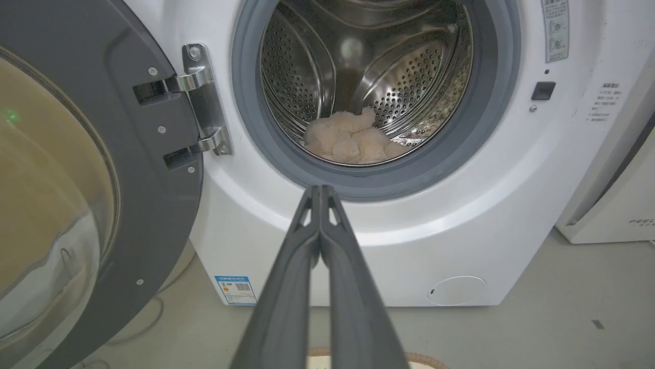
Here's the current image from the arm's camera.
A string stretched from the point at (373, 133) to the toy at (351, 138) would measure 5.5cm.
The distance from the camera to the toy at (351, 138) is 53.3cm.
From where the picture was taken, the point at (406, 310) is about 55.8cm away.
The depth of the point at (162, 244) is 31.1cm.
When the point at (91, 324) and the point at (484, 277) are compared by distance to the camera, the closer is the point at (91, 324).
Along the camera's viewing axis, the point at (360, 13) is 56.8cm out.
